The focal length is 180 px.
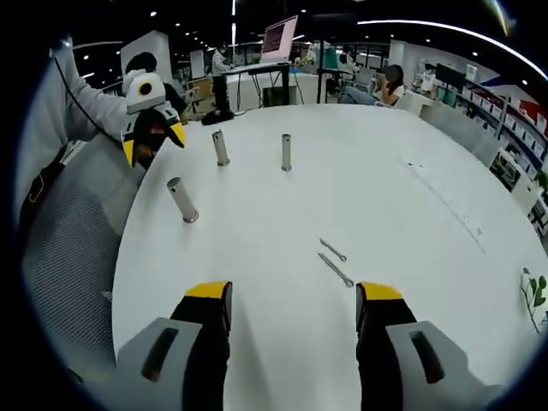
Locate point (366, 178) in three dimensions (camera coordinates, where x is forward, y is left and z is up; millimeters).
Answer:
(291, -142, 48)

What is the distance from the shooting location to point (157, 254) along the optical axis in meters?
0.186

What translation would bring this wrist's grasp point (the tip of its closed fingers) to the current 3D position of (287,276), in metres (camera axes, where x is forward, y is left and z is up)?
(0.050, 0.002, -0.010)

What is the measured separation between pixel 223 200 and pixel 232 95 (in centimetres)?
190.8

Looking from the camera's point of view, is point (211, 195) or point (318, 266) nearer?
point (318, 266)

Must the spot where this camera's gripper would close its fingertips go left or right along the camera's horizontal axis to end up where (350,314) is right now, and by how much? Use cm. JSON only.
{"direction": "right", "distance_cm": 5.8}

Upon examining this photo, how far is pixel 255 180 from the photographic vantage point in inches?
11.36

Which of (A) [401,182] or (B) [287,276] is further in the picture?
(A) [401,182]

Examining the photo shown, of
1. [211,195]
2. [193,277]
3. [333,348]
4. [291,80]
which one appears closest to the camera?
[333,348]

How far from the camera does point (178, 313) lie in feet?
0.209

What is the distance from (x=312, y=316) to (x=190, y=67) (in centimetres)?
620.5

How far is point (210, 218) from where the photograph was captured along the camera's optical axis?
0.231m

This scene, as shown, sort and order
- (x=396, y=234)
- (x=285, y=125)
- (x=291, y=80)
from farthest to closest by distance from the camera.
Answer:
1. (x=291, y=80)
2. (x=285, y=125)
3. (x=396, y=234)

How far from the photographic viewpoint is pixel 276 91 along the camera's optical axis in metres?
2.071

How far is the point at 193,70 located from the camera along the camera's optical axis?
12.338 feet

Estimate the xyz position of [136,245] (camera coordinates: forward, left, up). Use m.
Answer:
(0.193, 0.218, -0.058)

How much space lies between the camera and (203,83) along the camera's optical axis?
346.2 cm

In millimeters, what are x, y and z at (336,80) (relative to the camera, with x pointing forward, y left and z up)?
(2639, -928, 2317)

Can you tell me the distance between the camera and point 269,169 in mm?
309

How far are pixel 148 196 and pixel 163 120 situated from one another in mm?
144

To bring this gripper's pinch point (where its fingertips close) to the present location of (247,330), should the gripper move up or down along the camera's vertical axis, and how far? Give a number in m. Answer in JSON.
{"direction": "down", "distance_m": 0.052}

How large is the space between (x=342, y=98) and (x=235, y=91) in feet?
3.981

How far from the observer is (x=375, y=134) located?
1.450 ft

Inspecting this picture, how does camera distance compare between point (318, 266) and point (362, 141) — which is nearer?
point (318, 266)

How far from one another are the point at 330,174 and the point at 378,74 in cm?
315.5

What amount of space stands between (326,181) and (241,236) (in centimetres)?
15.9

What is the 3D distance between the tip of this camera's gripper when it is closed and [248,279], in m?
0.065
